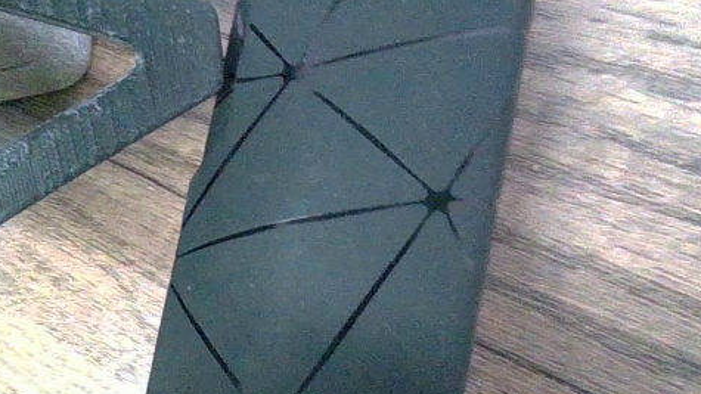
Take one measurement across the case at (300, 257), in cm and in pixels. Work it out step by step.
True span ≈ 5.0 cm
Edges: (181, 235), (480, 291)
Span in pixels = √((480 - 181)² + (291 - 235)²) = 304 px
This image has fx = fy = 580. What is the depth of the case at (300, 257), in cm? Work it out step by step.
Depth = focal length · true span / span in pixels = 580 · 5.0 / 304 = 9.5 cm
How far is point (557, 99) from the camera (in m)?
0.113
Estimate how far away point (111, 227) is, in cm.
14.3
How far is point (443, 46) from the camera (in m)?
0.087
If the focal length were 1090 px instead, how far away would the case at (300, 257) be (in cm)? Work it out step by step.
Depth = focal length · true span / span in pixels = 1090 · 5.0 / 304 = 17.9 cm
